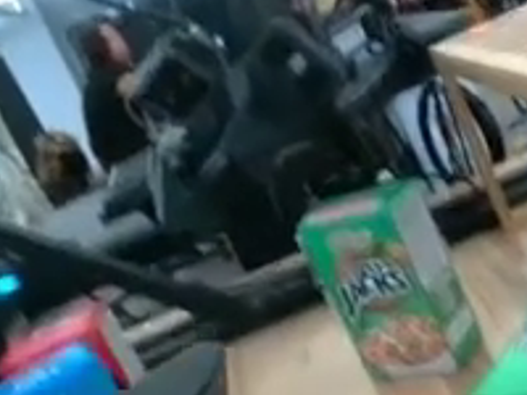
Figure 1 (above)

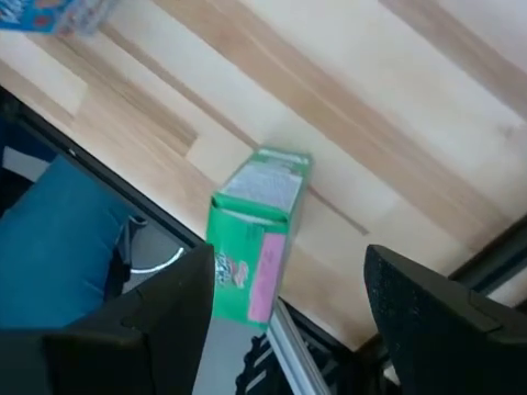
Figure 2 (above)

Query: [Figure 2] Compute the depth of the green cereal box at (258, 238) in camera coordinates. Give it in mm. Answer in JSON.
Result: {"result_mm": 180}
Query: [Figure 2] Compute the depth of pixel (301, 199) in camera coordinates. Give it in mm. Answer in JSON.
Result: {"result_mm": 241}
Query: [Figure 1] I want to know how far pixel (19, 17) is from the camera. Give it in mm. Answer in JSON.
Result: {"result_mm": 4359}
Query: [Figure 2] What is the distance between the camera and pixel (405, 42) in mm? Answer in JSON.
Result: {"result_mm": 244}
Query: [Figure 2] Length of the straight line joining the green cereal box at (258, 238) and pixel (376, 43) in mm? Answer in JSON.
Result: {"result_mm": 167}
